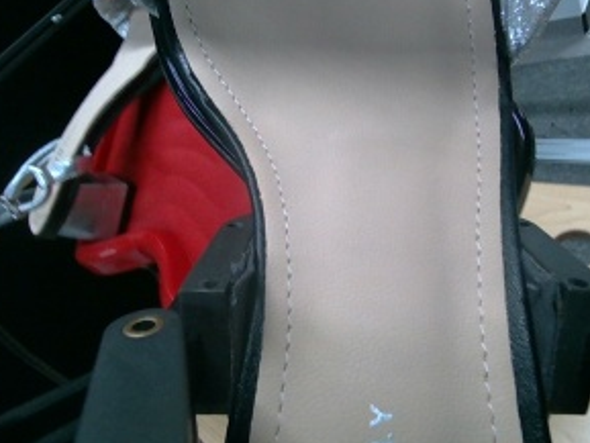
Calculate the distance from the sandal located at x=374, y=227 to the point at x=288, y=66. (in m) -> 0.038 metres.
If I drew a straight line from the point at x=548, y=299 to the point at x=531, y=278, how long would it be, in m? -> 0.005 metres.
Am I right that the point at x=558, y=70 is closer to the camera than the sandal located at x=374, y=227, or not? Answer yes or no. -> No.
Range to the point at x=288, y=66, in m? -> 0.091 metres.
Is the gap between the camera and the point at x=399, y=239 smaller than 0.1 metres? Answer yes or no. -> Yes.
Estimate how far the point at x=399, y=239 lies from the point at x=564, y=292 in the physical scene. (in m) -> 0.028 metres.
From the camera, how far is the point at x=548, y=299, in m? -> 0.068 metres.
